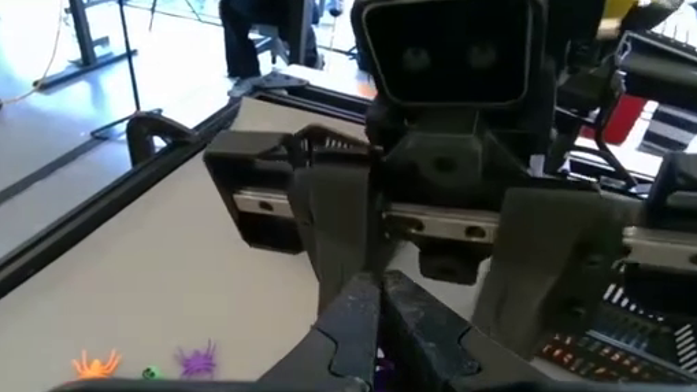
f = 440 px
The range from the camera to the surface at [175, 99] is 235.8 centimeters.
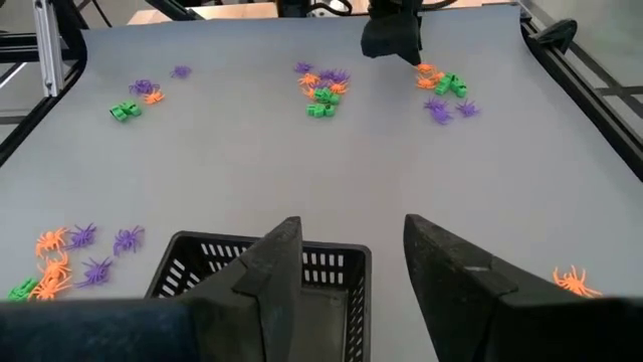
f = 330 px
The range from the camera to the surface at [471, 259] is 7.3 centimeters.
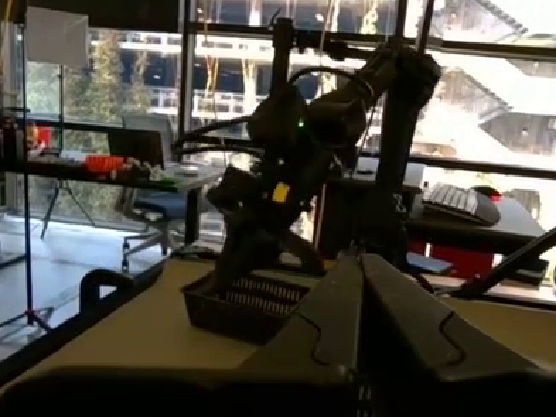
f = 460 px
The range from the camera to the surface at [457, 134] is 296.2 centimeters.
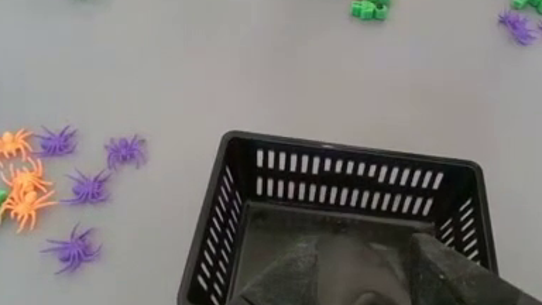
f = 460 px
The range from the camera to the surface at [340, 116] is 35.9 centimeters.
